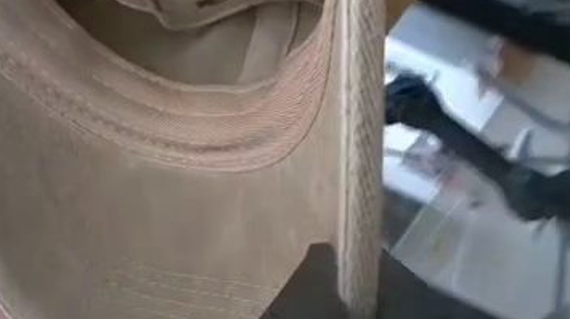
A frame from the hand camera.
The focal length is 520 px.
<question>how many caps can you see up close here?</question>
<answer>there's one cap.</answer>
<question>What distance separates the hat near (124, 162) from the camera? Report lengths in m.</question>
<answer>0.178 meters.</answer>
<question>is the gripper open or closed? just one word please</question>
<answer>closed</answer>
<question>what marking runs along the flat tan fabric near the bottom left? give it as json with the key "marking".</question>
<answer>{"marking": "lines of stitching"}</answer>
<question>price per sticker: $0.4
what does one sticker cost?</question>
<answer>one sticker costs $0.4.</answer>
